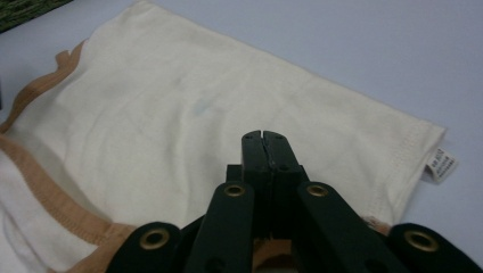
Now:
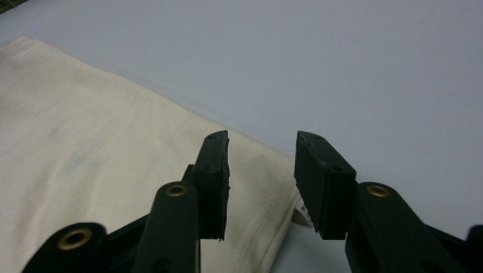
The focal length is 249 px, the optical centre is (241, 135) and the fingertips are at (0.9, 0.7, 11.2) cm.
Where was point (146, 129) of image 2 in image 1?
[266, 85]
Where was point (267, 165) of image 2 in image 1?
[395, 124]
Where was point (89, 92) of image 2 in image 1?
[206, 51]
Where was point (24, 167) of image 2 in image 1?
[158, 106]
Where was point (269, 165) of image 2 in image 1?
[398, 123]
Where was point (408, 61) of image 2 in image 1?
out of view
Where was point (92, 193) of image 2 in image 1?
[222, 133]
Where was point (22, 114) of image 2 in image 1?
[147, 64]
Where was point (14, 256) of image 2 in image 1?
[168, 172]
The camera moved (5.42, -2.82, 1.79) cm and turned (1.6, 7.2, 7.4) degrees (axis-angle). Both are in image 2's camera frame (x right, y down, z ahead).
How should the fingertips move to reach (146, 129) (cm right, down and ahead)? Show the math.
In image 1: (266, 85)
Lens distortion: small
Corrected for the turn = (266, 85) rotated by (-1.6, -7.2, -7.4) degrees = (229, 92)
Disparity in x = 229 - 146 = 83 px
Pixels from centre = 229 - 241 = -12 px
Depth = (focal length * move right - pixels from centre * move ahead) / disparity = (249 * 5.42 - (-12) * 1.79) / 83 = (1349.58 - (-21.48)) / 83 = 1371.06 / 83 = 16.5 cm
Right of the camera = (x - centre x) * depth / focal length = (146 - 241) * 16.5 / 249 = -6.3 cm
Down from the camera = (y - centre y) * depth / focal length = (129 - 135) * 16.5 / 249 = -0.4 cm
From the fingertips = (right, down, depth) - fingertips = (-6.3, -0.4, 16.5) - (0.9, 0.7, 11.2) = (-7.2, -1.1, 5.3) cm
Between the fingers? no
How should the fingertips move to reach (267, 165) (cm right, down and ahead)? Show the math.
In image 1: (395, 124)
Lens distortion: small
Corrected for the turn = (395, 124) rotated by (-1.6, -7.2, -7.4) degrees = (352, 115)
Disparity in x = 352 - 267 = 85 px
Pixels from centre = 352 - 241 = 111 px
Depth = (focal length * move right - pixels from centre * move ahead) / disparity = (249 * 5.42 - 111 * 1.79) / 85 = (1349.58 - 198.69) / 85 = 1150.89 / 85 = 13.5 cm
Right of the camera = (x - centre x) * depth / focal length = (267 - 241) * 13.5 / 249 = 1.4 cm
Down from the camera = (y - centre y) * depth / focal length = (165 - 135) * 13.5 / 249 = 1.6 cm
From the fingertips = (right, down, depth) - fingertips = (1.4, 1.6, 13.5) - (0.9, 0.7, 11.2) = (0.5, 0.9, 2.3) cm
Between the fingers? no
